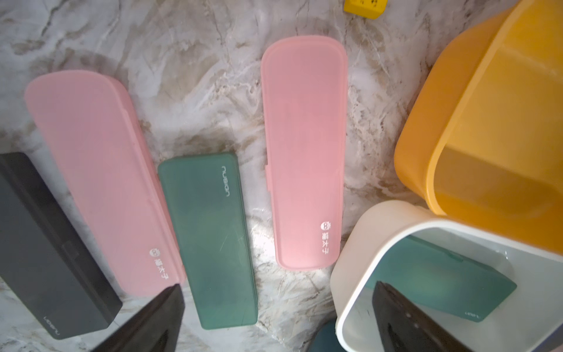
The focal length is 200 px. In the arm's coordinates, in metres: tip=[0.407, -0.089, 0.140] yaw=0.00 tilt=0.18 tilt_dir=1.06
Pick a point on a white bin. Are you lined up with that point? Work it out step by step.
White bin: at (509, 331)
Spot straight below the gripper: (268, 193)
Offset right in the image ≈ 0.293 m
Offset up in the image ≈ -0.163 m
Image right, in the arm's axes = (cos(yaw), sin(yaw)) = (cos(0.00), sin(0.00)) = (1.000, 0.000)
Image up, in the arm's axes = (-sin(yaw), cos(yaw)) = (0.000, 1.000)
Move = offset right × image right + offset up × image up = 0.293 × (1.000, 0.000) + (-0.163) × (0.000, 1.000) = (0.293, -0.163) m
New position = tip + move = (0.407, -0.089) + (0.293, -0.163) = (0.700, -0.252) m
Length of the move = √(0.293² + (-0.163)²) = 0.335 m
Lined up (within 0.02 m)? 0.335 ≥ 0.02, so no
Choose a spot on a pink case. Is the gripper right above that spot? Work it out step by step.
Pink case: at (303, 62)
Spot straight below the gripper: (268, 193)
Offset right in the image ≈ 0.032 m
Offset up in the image ≈ 0.115 m
Image right, in the arm's axes = (cos(yaw), sin(yaw)) = (cos(0.00), sin(0.00)) = (1.000, 0.000)
Image up, in the arm's axes = (-sin(yaw), cos(yaw)) = (0.000, 1.000)
Move = offset right × image right + offset up × image up = 0.032 × (1.000, 0.000) + 0.115 × (0.000, 1.000) = (0.032, 0.115) m
New position = tip + move = (0.407, -0.089) + (0.032, 0.115) = (0.439, 0.026) m
Length of the move = √(0.032² + 0.115²) = 0.119 m
Lined up (within 0.02 m)? 0.119 ≥ 0.02, so no
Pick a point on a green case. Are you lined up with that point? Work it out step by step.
Green case: at (200, 181)
Spot straight below the gripper: (268, 193)
Offset right in the image ≈ -0.061 m
Offset up in the image ≈ 0.024 m
Image right, in the arm's axes = (cos(yaw), sin(yaw)) = (cos(0.00), sin(0.00)) = (1.000, 0.000)
Image up, in the arm's axes = (-sin(yaw), cos(yaw)) = (0.000, 1.000)
Move = offset right × image right + offset up × image up = -0.061 × (1.000, 0.000) + 0.024 × (0.000, 1.000) = (-0.061, 0.024) m
New position = tip + move = (0.407, -0.089) + (-0.061, 0.024) = (0.346, -0.065) m
Length of the move = √((-0.061)² + 0.024²) = 0.066 m
Lined up (within 0.02 m)? 0.066 ≥ 0.02, so no
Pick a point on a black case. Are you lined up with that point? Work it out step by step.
Black case: at (51, 273)
Spot straight below the gripper: (268, 193)
Offset right in the image ≈ -0.220 m
Offset up in the image ≈ -0.063 m
Image right, in the arm's axes = (cos(yaw), sin(yaw)) = (cos(0.00), sin(0.00)) = (1.000, 0.000)
Image up, in the arm's axes = (-sin(yaw), cos(yaw)) = (0.000, 1.000)
Move = offset right × image right + offset up × image up = -0.220 × (1.000, 0.000) + (-0.063) × (0.000, 1.000) = (-0.220, -0.063) m
New position = tip + move = (0.407, -0.089) + (-0.220, -0.063) = (0.187, -0.152) m
Length of the move = √((-0.220)² + (-0.063)²) = 0.229 m
Lined up (within 0.02 m)? 0.229 ≥ 0.02, so no
